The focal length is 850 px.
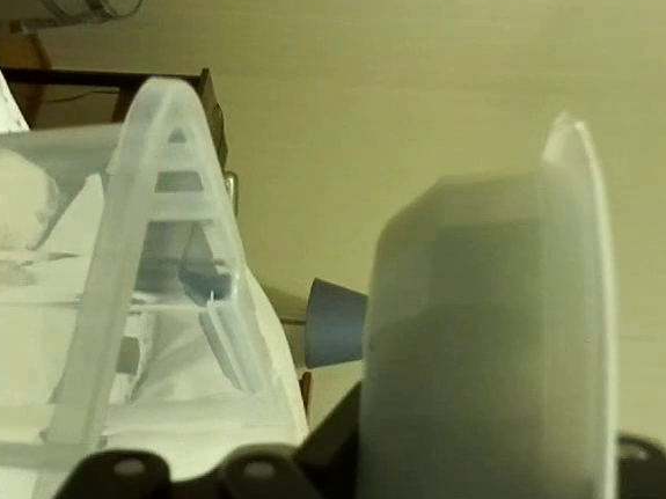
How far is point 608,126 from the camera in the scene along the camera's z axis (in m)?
2.250

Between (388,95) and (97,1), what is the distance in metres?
0.890

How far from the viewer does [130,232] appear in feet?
0.605

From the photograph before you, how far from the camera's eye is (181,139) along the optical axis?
231 mm

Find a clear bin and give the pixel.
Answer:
(109, 271)

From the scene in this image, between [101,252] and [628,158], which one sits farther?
[628,158]

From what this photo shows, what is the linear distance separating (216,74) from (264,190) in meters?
0.390

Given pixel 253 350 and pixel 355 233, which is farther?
pixel 355 233

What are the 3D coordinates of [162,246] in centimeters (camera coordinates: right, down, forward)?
(-5.9, -0.1, 29.3)

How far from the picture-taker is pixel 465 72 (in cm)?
229.1

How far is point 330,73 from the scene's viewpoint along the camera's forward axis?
2.352 meters

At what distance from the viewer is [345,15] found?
217.2 cm

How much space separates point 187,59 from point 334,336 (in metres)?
0.973

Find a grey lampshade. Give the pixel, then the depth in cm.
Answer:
[334,327], 182.4 cm

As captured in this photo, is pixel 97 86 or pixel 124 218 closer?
pixel 124 218

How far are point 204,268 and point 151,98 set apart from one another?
0.104m

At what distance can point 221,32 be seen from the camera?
2.266m

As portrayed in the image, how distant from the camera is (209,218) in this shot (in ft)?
0.906

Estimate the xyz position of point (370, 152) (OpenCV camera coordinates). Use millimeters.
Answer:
(95, -254, 2267)

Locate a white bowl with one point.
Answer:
(461,352)
